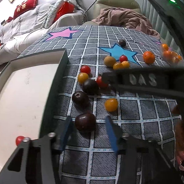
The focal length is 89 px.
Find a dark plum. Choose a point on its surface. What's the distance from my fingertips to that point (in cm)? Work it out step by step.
Where the fingertips would meet: pixel (88, 118), depth: about 13.1 cm
Dark plum: pixel (85, 122), depth: about 10.7 cm
Ahead = object depth - fingertip depth = 10.7 - 13.1 = -2.4 cm
Right of the fingertips: about -0.4 cm
Down from the fingertips: about -0.1 cm
Distance = sqrt(ahead^2 + right^2 + down^2) = sqrt((-2.4)^2 + (-0.4)^2 + (-0.1)^2) = 2.4 cm
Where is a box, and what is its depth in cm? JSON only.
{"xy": [53, 88], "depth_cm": 12.9}
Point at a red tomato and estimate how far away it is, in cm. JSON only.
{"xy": [19, 140], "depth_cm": 8.5}
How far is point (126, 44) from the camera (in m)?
0.253
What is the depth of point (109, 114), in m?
0.131
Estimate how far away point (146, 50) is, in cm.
25.8
